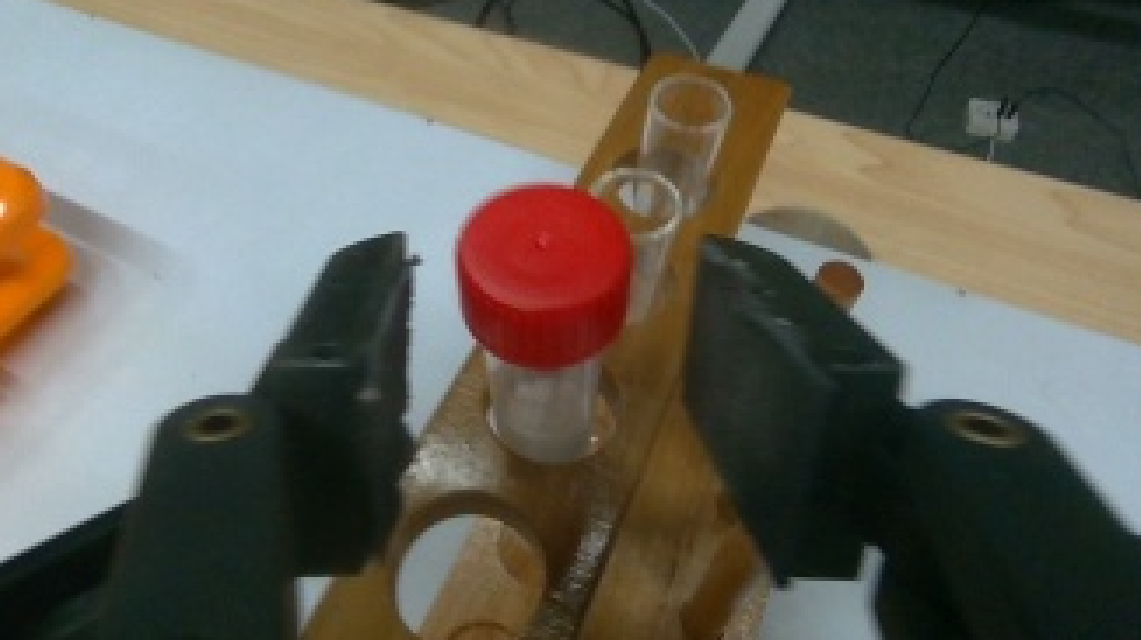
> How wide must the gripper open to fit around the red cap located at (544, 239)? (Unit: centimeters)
1.9 cm.
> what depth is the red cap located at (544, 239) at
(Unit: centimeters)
8.9 cm.
